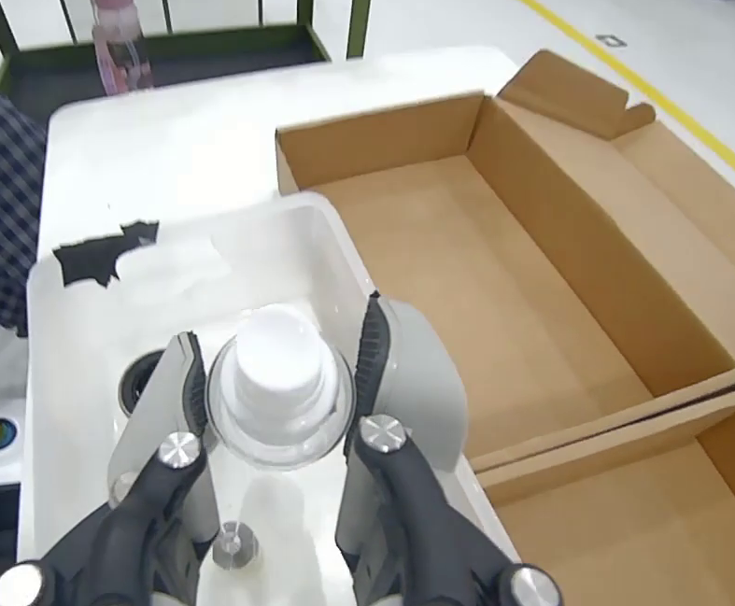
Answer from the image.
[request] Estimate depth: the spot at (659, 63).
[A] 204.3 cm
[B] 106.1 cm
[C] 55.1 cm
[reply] A
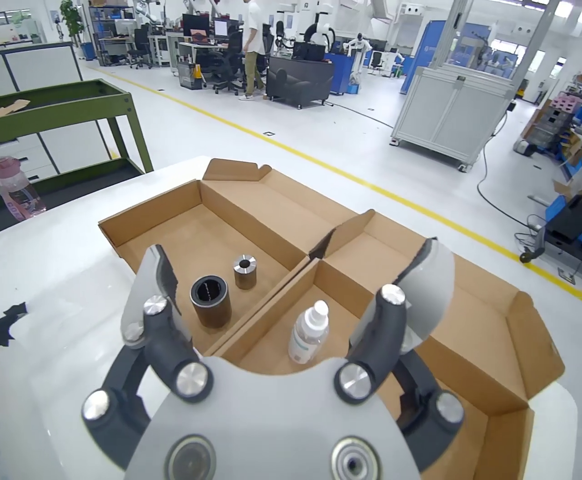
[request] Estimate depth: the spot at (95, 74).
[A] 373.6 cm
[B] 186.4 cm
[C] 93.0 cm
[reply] A
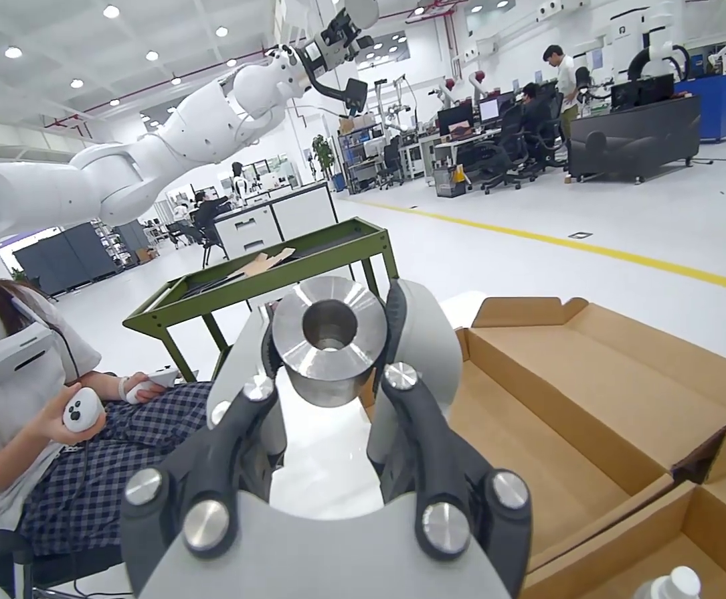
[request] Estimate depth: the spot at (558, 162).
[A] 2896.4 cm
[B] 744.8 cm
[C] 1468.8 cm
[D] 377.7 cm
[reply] D
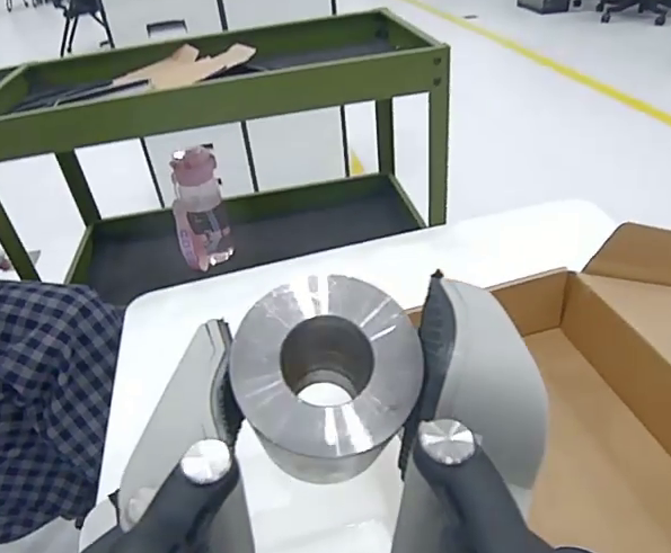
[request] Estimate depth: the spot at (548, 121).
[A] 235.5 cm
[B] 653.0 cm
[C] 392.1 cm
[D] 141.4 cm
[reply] A
